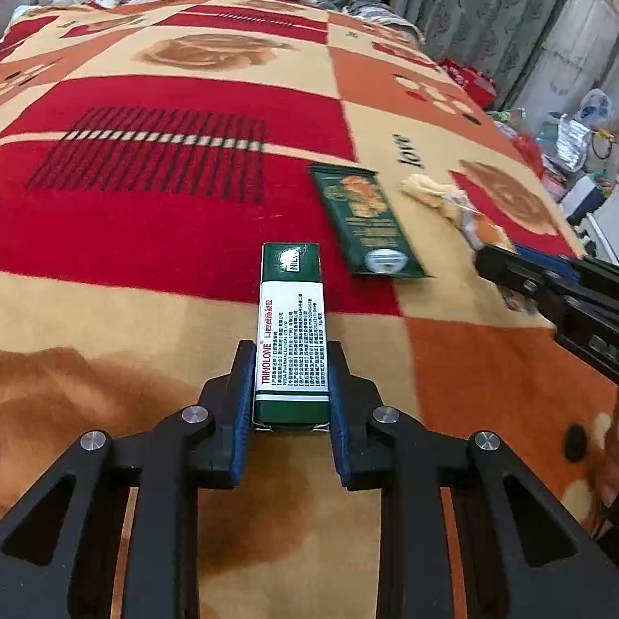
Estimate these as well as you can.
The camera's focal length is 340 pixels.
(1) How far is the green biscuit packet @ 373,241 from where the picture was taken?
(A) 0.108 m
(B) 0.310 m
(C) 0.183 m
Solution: (C)
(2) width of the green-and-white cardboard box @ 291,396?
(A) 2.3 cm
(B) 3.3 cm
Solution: (A)
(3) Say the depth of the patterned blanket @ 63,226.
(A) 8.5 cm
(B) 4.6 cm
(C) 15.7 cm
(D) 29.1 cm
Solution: (C)
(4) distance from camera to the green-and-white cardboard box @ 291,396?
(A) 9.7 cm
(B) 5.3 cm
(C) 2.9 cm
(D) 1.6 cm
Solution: (A)
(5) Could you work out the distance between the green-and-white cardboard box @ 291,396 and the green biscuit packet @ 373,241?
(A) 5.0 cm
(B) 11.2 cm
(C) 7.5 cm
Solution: (B)
